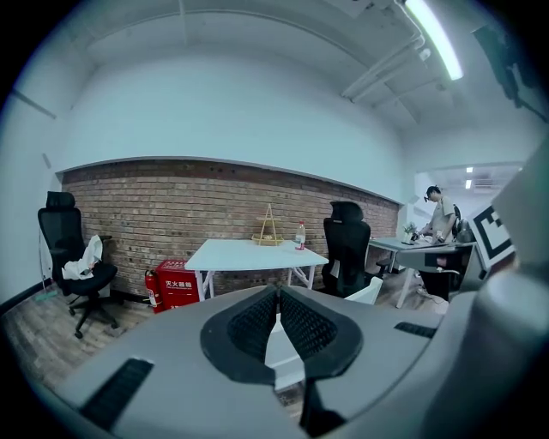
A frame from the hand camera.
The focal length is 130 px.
**Work out which of pixel (352, 285) and pixel (295, 175) is closer to the camera.**
Pixel (352, 285)

**Say the depth of pixel (184, 130).**
Roughly 31.6 in

**depth of pixel (175, 257)**
Roughly 38.7 in

**quick q: pixel (220, 290) farther from cam than pixel (255, 111)? True or false?**
True

**Depth to pixel (298, 189), please.**
Roughly 51.4 in

